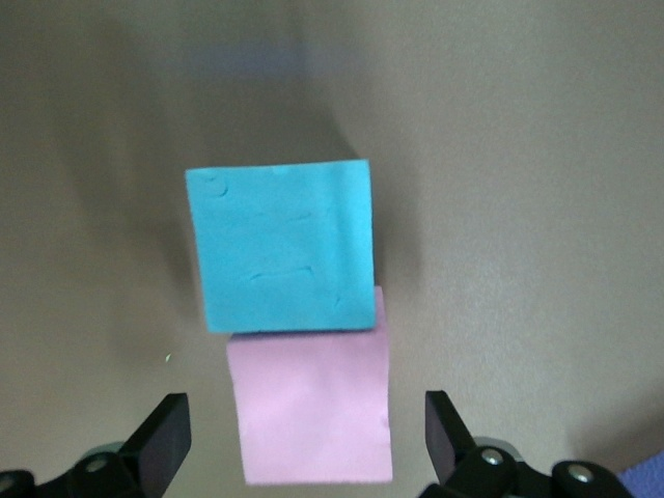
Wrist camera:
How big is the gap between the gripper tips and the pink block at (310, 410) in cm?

1.3 centimetres

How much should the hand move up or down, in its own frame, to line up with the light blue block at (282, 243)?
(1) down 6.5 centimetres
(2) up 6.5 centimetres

(2) up 6.5 centimetres

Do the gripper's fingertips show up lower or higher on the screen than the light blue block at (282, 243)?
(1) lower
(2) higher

(1) lower

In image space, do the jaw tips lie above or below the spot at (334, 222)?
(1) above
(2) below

(2) below

